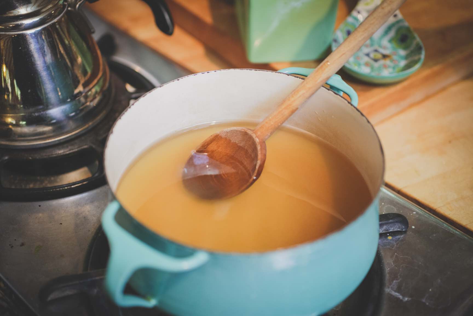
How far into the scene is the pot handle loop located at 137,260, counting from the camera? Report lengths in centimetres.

The camera is 42.1 centimetres from the pot handle loop located at 137,260.

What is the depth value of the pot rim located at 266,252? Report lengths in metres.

It's about 0.418 metres away.

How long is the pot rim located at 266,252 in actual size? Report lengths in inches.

It comes to about 7.5 inches.

